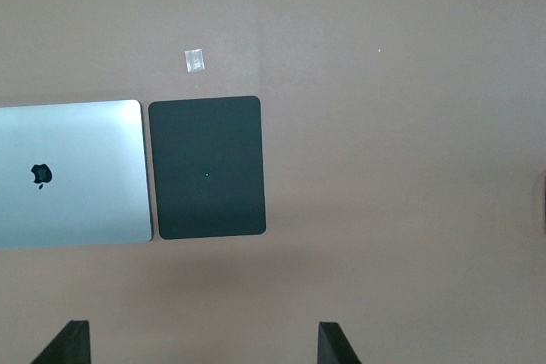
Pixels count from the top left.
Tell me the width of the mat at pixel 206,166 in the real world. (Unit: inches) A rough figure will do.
6 inches
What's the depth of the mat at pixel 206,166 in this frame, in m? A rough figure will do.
0.57 metres
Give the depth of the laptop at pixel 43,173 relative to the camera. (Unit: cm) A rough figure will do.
57 centimetres
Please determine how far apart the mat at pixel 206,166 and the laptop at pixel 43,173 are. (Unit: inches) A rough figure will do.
9 inches
